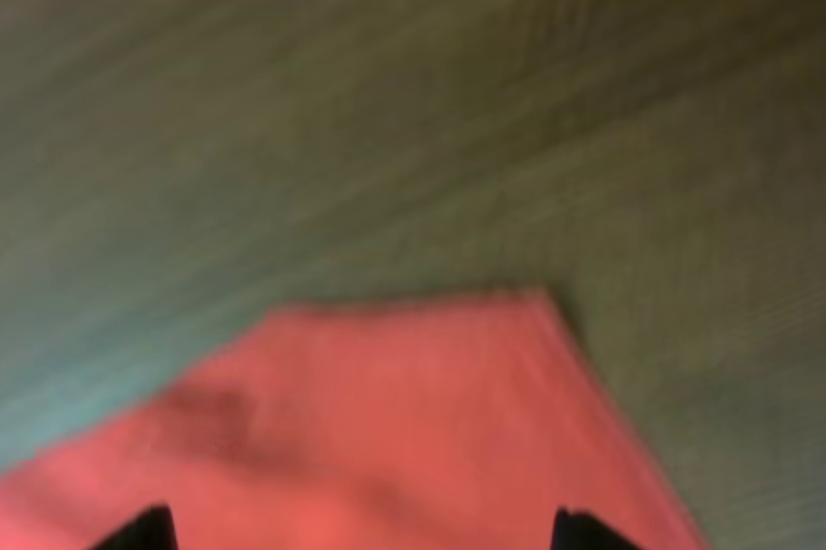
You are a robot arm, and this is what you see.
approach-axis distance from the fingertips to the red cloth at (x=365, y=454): 4.0 inches
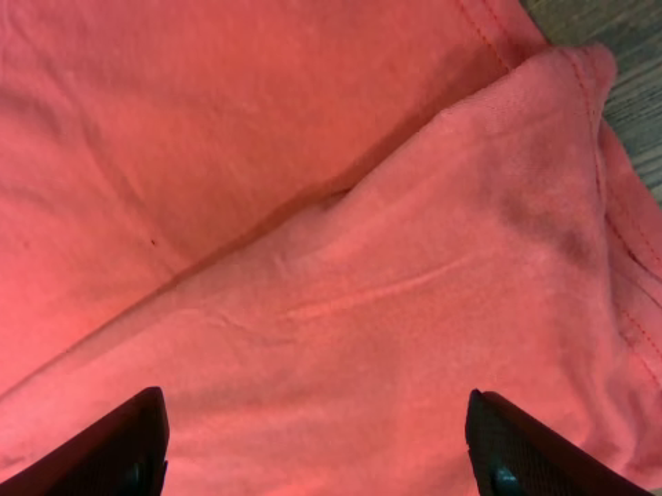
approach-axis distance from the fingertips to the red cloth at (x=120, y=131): 4.7 inches
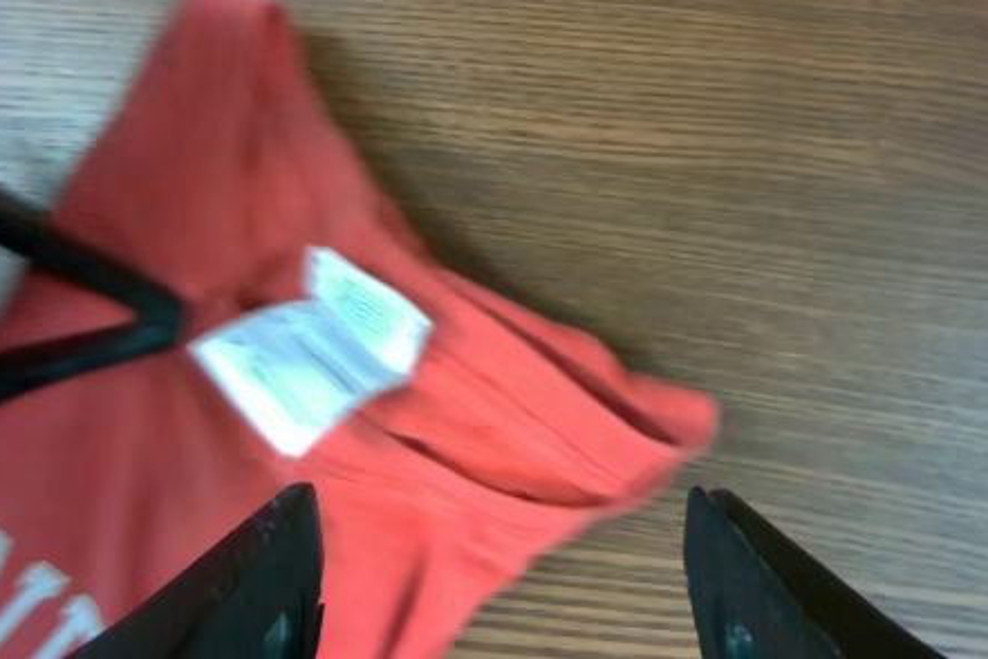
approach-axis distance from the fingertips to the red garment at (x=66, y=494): 3.6 inches
